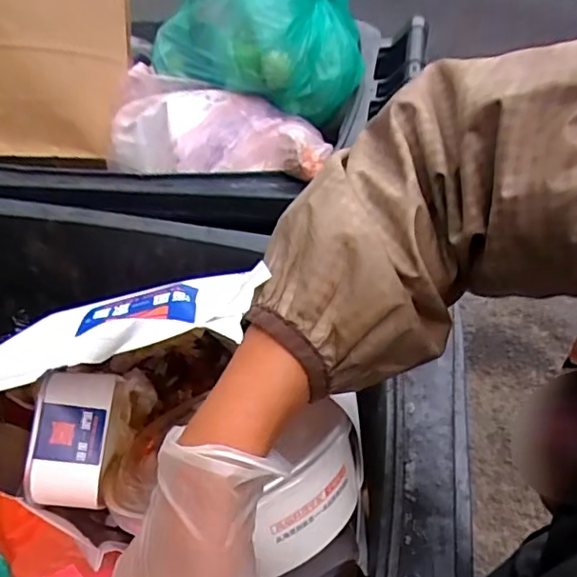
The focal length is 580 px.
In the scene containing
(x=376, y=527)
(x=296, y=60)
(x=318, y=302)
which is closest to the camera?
(x=318, y=302)

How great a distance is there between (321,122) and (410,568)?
2.003 feet

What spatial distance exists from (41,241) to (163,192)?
5.42 inches

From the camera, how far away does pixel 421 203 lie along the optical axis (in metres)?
0.278

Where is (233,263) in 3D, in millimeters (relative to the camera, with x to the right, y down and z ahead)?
(-55, -23, 587)

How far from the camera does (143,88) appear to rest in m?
0.753

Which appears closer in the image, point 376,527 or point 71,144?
point 376,527

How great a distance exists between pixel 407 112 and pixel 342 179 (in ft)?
0.148

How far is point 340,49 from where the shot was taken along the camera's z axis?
733mm

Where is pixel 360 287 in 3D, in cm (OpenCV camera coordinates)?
(3.2, 0.0, 26.4)

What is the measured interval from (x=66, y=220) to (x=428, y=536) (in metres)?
0.450

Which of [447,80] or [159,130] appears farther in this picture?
[159,130]

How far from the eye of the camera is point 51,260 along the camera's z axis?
0.625 metres

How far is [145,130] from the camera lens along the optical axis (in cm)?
72.4

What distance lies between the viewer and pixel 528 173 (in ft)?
0.832

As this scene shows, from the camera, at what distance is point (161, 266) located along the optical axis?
608 millimetres

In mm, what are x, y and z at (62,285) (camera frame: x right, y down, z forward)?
(-253, -2, 649)

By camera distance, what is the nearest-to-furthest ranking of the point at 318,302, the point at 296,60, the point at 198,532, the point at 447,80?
the point at 198,532 < the point at 318,302 < the point at 447,80 < the point at 296,60

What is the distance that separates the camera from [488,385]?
5.460 ft

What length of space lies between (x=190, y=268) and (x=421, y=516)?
0.349 metres

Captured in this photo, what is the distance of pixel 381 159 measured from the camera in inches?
12.04

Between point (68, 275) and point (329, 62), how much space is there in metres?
0.391
